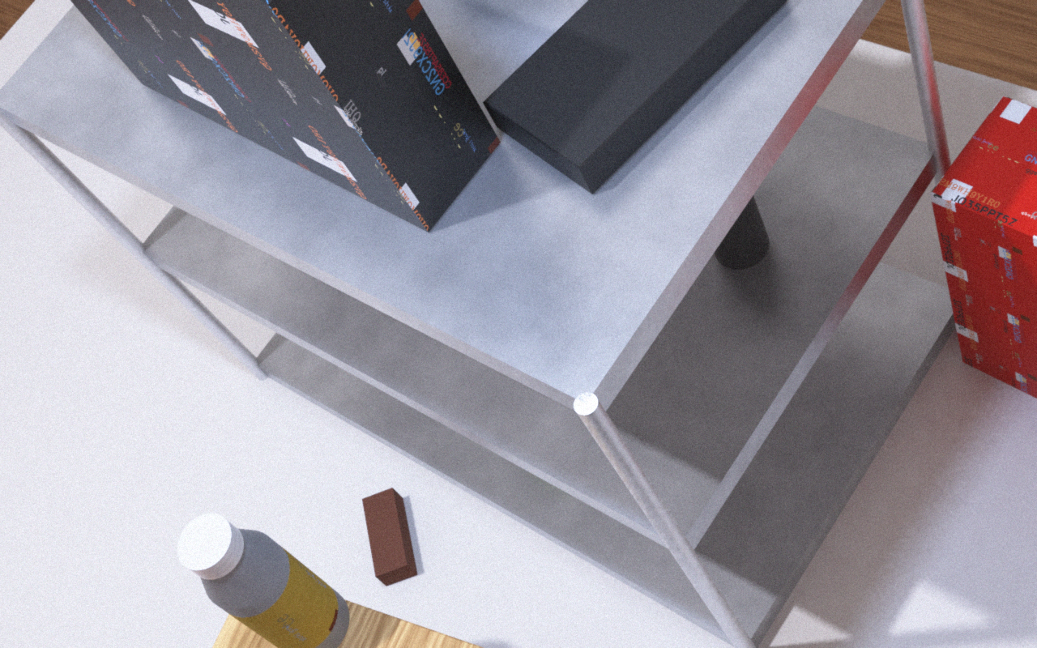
Query: Is the bottle located at column 262, row 585 farther from the camera than the block located at column 389, row 537, or is it the other way around?
Result: block
Query: How far is the spot at pixel column 416, row 313 from me, looking through this camera in centimetres? A rough figure will do. Number only.
Result: 65
Query: Tell me by how much the spot at pixel column 290, row 273 is farther from the camera than the spot at pixel column 341, row 245. (in centimetres) A rough figure will do. Number only.
Result: 21
Query: From the camera's point of view, is the spot at pixel column 911, row 412 or the spot at pixel column 702, row 475 farther away?
Result: spot at pixel column 911, row 412
